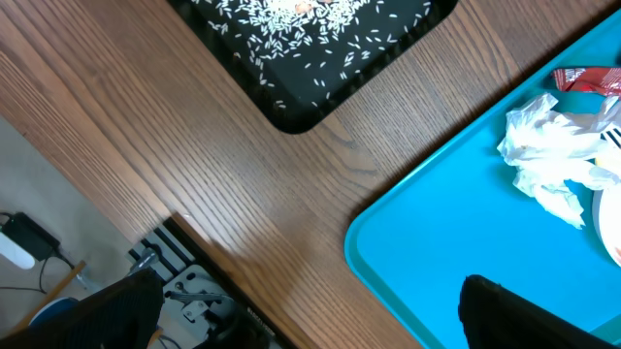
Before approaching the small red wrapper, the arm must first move 10.1 inches right and 1.0 inches up.
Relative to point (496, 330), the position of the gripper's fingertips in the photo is higher.
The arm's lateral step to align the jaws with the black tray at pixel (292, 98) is 0.7 inches left.
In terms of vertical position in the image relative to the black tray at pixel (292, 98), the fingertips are further down.
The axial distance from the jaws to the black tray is 9.1 inches.
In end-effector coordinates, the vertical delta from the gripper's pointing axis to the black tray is 0.2 inches up.
